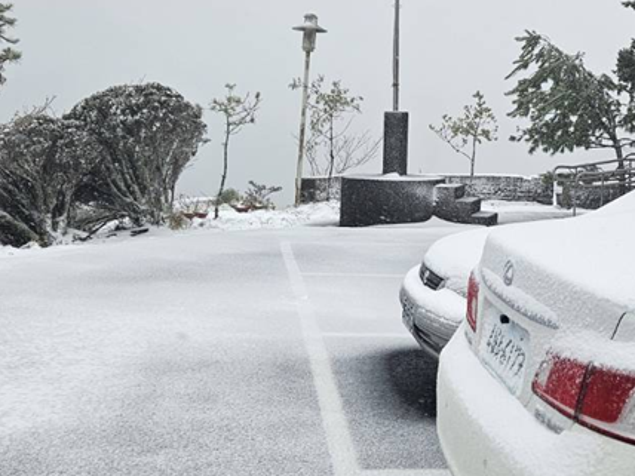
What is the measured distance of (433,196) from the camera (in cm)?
1712

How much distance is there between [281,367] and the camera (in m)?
6.35

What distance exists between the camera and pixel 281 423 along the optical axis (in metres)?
5.20

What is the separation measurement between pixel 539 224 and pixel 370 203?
1279 centimetres

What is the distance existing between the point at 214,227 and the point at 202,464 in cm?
1297

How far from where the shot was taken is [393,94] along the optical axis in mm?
20909

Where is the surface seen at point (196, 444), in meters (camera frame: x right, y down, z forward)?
(-0.54, 0.93, 4.88)

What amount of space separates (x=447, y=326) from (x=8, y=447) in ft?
7.06

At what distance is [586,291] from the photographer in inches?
100

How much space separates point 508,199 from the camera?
23.4 m

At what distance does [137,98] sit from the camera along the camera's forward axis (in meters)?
16.8

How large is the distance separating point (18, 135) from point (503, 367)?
14.4 metres

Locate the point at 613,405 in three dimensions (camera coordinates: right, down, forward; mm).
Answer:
(685, 387, 2324)

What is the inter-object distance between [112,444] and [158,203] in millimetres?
12776

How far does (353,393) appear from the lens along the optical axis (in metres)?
5.77

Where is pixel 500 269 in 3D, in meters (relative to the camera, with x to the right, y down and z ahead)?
(0.59, 0.10, 3.24)

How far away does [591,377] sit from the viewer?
7.84 feet
